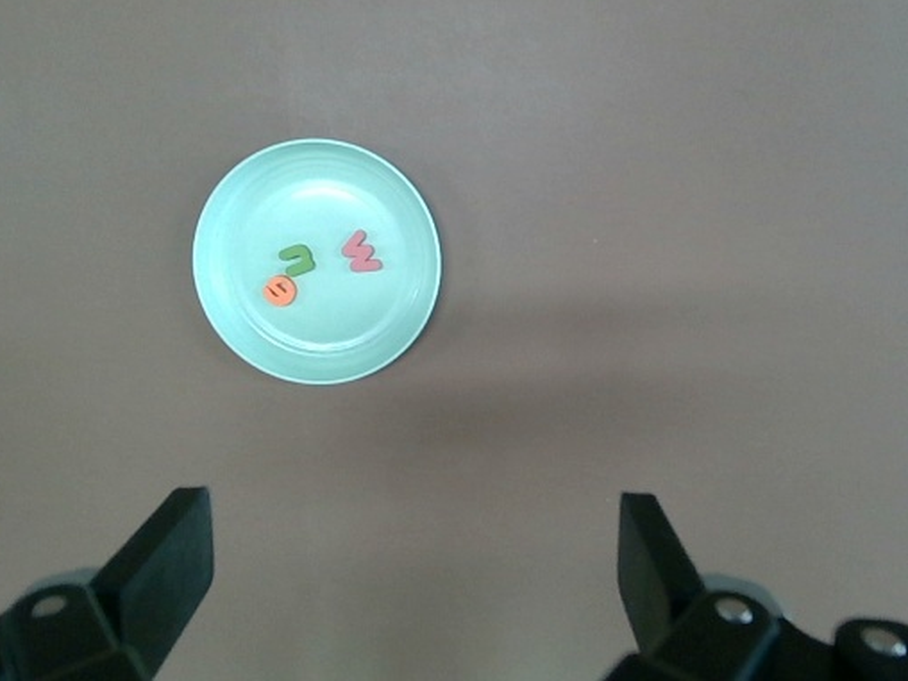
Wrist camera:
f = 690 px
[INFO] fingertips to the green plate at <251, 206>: 44.7 cm
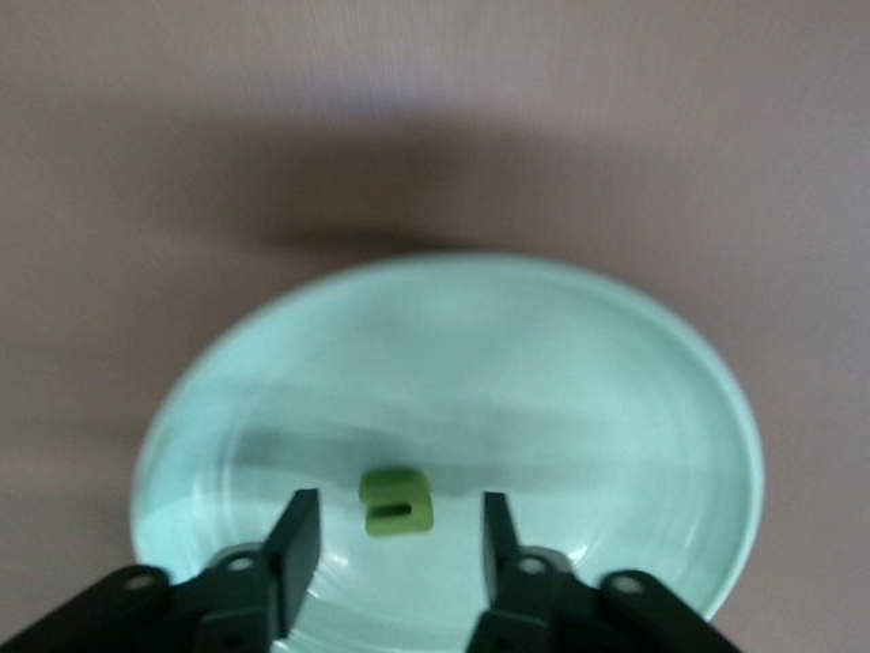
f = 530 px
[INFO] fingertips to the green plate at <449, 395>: 4.2 cm
